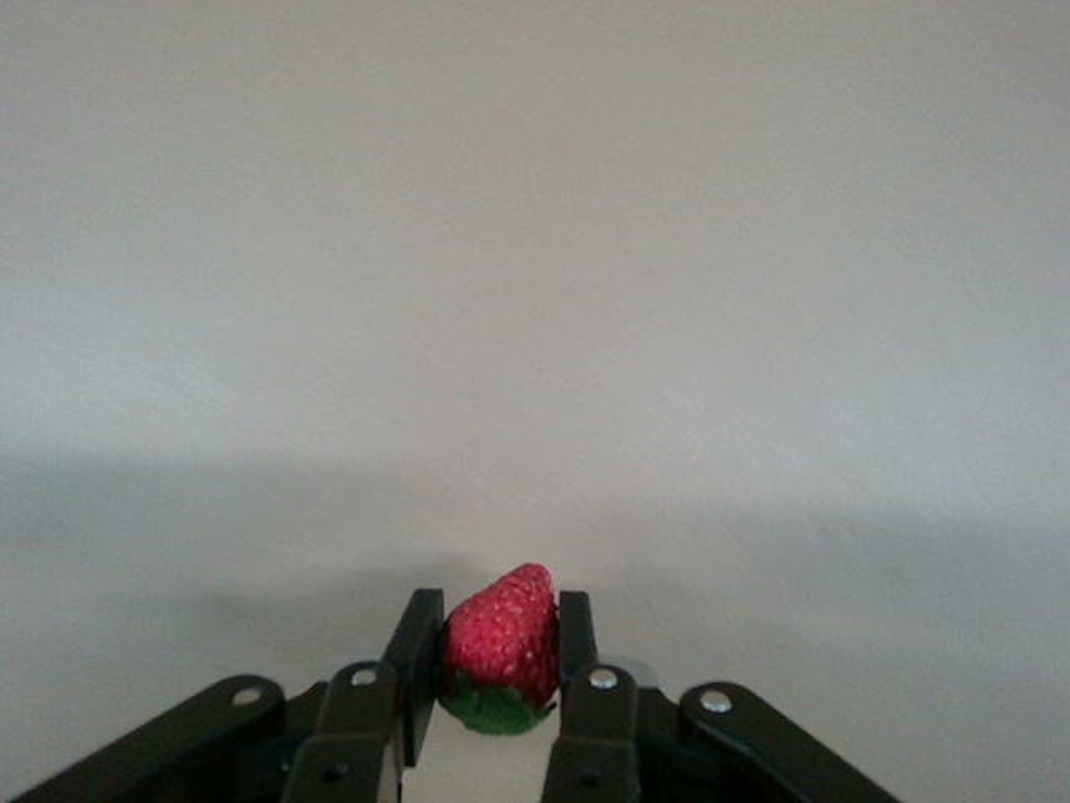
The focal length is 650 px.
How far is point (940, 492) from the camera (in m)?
0.214
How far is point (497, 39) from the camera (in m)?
0.222
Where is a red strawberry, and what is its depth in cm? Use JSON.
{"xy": [499, 636], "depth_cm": 13.7}
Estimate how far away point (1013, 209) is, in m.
0.225
